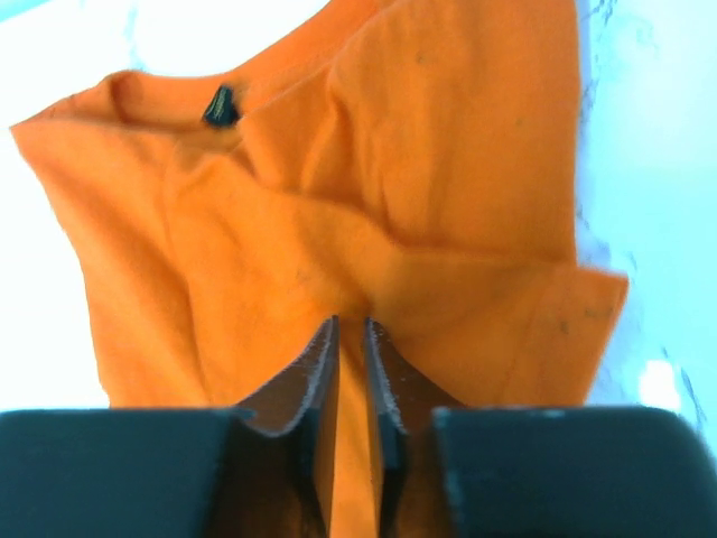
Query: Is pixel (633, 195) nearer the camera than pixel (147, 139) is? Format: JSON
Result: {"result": true}
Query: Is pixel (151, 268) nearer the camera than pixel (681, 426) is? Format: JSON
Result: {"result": false}
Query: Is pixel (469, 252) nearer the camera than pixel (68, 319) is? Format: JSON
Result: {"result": true}
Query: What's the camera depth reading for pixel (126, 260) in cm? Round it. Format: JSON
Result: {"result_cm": 18}
